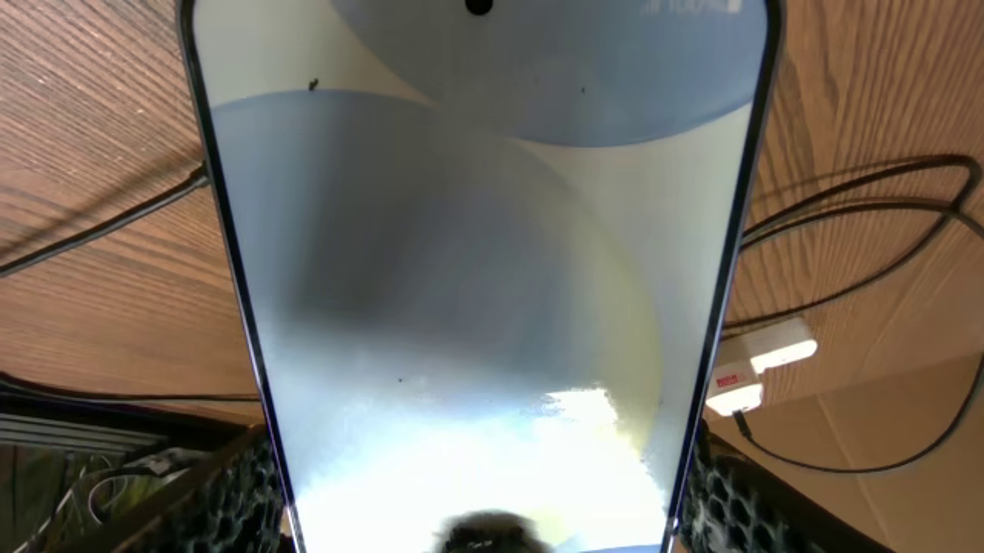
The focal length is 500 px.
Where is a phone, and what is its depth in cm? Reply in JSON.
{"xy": [480, 152], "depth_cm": 6.4}
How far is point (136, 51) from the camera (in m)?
0.148
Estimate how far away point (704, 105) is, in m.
0.062
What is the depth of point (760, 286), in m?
0.374
